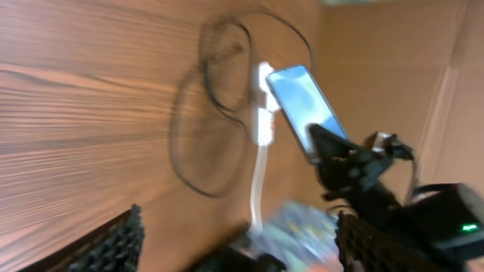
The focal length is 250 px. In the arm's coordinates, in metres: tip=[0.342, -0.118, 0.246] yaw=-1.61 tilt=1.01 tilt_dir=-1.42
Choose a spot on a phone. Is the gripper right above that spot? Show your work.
Phone: at (296, 91)
Going straight down, the gripper lands at: (11, 126)
Offset right in the image ~ 0.299 m
Offset up in the image ~ 0.017 m
Image right, in the arm's axes = (cos(yaw), sin(yaw)) = (cos(-1.61), sin(-1.61)) = (-0.039, -0.999)
Image up, in the arm's axes = (-sin(yaw), cos(yaw)) = (0.999, -0.039)
Move = offset right * image right + offset up * image up = 0.299 * (-0.039, -0.999) + 0.017 * (0.999, -0.039) = (0.005, -0.299) m
New position = tip + move = (0.342, -0.118) + (0.005, -0.299) = (0.347, -0.417) m
Distance to move = sqrt(0.005**2 + (-0.299)**2) = 0.299 m
Lined up (within 0.02 m)? 0.299 >= 0.02, so no
